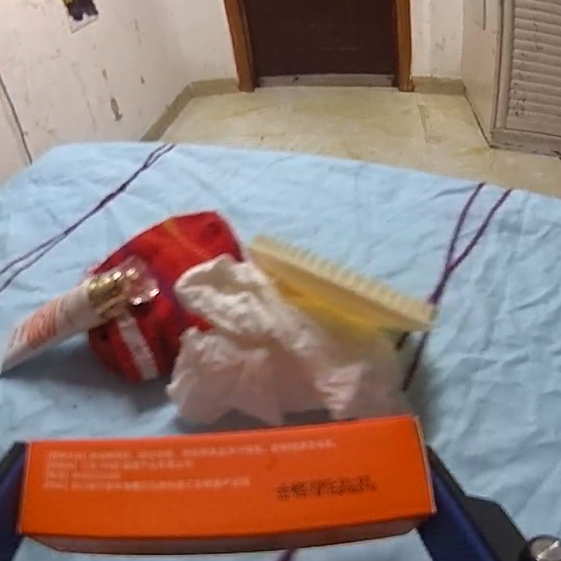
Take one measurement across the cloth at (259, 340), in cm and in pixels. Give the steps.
Real size ≈ 7.1 cm
Edges: (181, 339), (391, 344)
Size in pixels = √((391 − 181)² + (344 − 339)²) = 210 px
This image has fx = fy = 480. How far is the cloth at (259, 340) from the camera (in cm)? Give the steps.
Distance = focal length × real size ÷ size in pixels = 480 × 7.1 ÷ 210 = 16.2 cm
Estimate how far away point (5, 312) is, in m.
0.233
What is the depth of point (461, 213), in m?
0.222
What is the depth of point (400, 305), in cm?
14.8
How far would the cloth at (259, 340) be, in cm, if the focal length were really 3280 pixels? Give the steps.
Distance = focal length × real size ÷ size in pixels = 3280 × 7.1 ÷ 210 = 110.9 cm
